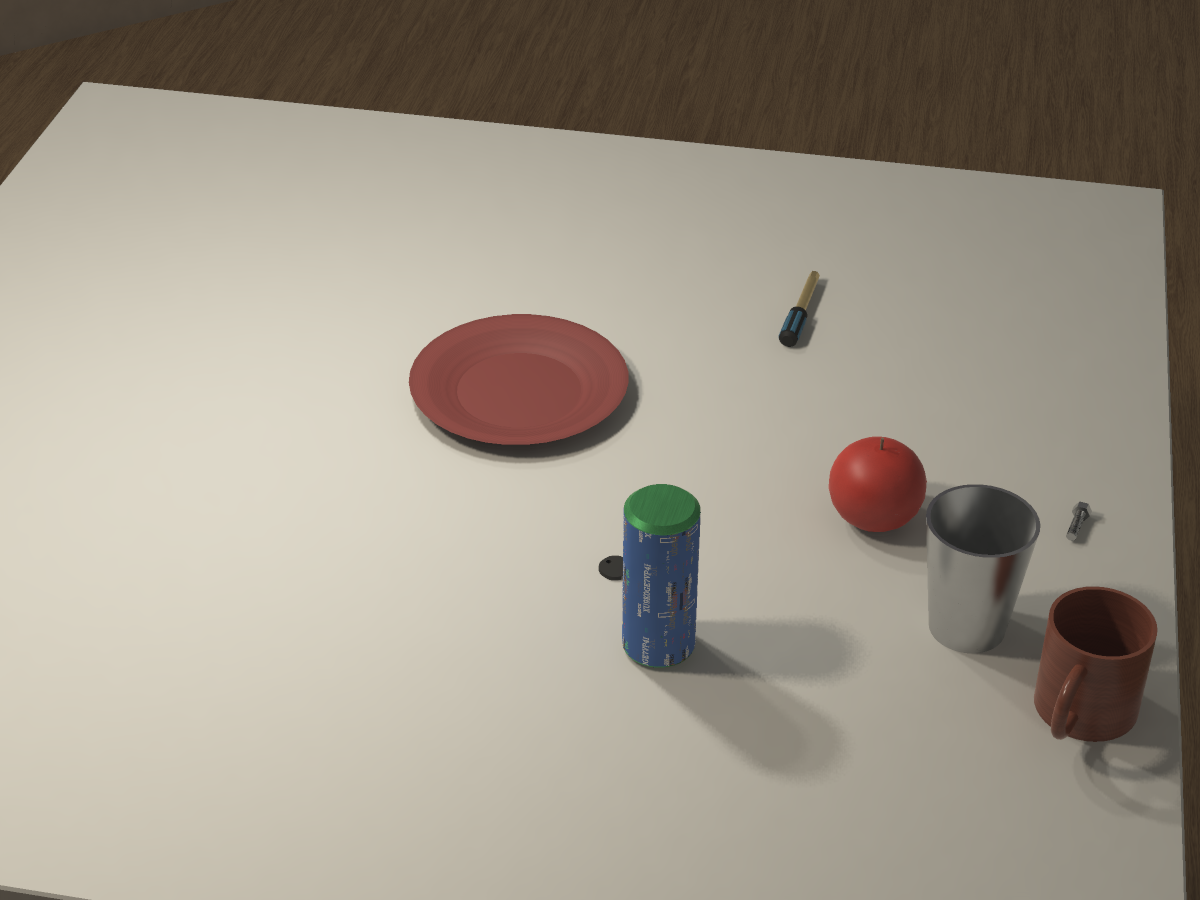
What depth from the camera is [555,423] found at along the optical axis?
1.714 m

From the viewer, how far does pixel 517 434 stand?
169.6 cm

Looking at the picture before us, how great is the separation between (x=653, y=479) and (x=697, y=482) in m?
0.035

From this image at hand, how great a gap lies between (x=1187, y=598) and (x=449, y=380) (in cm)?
133.4

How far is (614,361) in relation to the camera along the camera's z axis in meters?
1.769

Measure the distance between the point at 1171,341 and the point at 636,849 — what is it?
2.034m

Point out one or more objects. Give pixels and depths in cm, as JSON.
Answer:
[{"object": "plate", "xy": [518, 379], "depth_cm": 176.8}, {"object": "cup", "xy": [972, 580], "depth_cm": 146.0}]

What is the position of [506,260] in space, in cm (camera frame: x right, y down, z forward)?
(-8.6, -17.4, 191.8)

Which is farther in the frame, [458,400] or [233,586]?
[458,400]

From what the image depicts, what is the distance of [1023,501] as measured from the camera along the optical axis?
4.885ft

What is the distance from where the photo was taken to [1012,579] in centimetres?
146.6

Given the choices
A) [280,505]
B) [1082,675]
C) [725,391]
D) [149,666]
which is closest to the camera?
[1082,675]

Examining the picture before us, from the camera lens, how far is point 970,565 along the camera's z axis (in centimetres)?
145.1

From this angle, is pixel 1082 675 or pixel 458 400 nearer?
pixel 1082 675

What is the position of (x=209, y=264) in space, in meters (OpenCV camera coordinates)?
(-0.357, -0.170, 1.912)

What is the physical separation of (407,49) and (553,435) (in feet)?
7.718

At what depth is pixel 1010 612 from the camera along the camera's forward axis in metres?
1.501

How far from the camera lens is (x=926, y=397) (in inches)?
69.13
